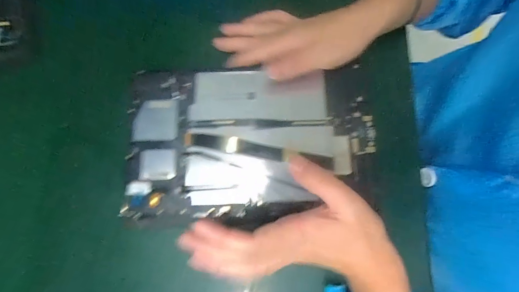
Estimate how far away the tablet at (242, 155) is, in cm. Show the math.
Endpoints: (127, 154), (376, 147)
True size ≈ 24.7 cm
Size in the image = √((376 - 127)² + (154 - 147)²) = 249 px
Focal length ≈ 300 px
Distance from the camera = focal length · true size / size in the image = 300 · 24.7 / 249 = 29.8 cm
